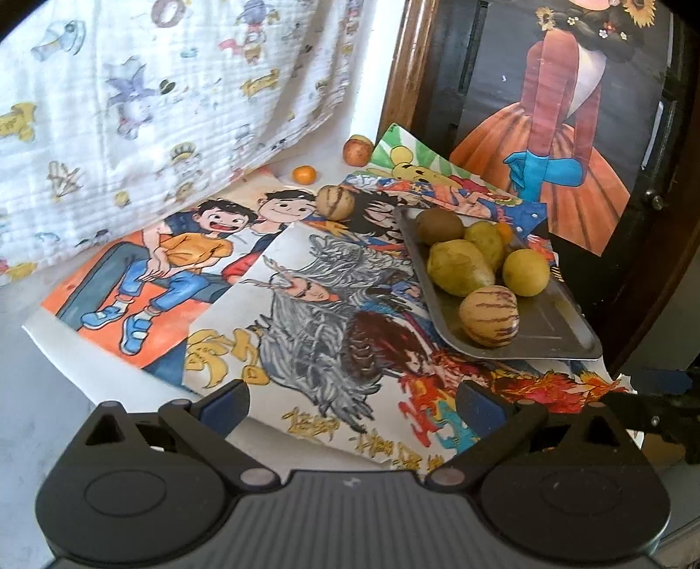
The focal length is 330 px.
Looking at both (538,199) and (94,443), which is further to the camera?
(538,199)

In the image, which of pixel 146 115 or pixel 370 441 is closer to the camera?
pixel 370 441

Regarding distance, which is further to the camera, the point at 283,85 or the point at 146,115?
the point at 283,85

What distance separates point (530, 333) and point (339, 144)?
60.0 cm

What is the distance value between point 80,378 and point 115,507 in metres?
0.19

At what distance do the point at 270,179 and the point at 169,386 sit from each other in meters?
0.38

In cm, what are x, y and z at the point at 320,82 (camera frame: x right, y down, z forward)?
(-5.2, -36.4, 44.3)

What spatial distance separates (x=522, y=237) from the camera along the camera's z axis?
0.48 meters

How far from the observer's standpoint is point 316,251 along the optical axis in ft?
1.08

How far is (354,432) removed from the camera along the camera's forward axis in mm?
166

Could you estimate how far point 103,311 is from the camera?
0.21 meters

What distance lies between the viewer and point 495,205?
0.52 m

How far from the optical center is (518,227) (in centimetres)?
49.2

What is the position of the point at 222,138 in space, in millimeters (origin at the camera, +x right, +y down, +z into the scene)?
(-149, -190, 316)

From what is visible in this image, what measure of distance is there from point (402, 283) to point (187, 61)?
310 millimetres

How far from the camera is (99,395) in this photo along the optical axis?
0.16 metres

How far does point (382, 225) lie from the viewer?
42.9cm
